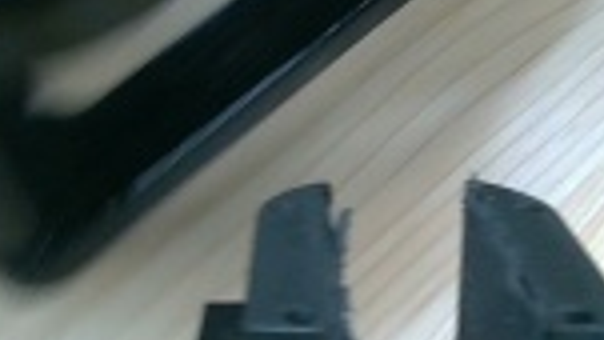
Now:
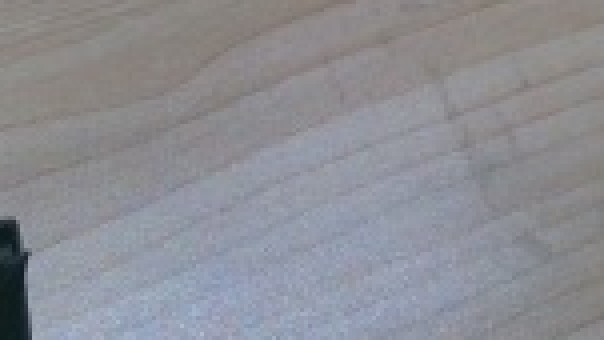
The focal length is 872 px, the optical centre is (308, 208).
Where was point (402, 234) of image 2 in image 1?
out of view
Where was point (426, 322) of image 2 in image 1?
out of view
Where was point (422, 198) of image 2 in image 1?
out of view
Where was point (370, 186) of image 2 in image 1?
out of view
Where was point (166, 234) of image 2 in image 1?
out of view
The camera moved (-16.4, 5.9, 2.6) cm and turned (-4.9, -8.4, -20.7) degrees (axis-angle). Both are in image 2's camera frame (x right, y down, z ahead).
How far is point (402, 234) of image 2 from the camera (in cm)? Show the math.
Match in image 1: out of view, so can't triangulate
Depth by eye ~ 15.8 cm
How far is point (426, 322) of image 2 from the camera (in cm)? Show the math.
Match in image 1: out of view, so can't triangulate
Depth by eye ~ 15.2 cm
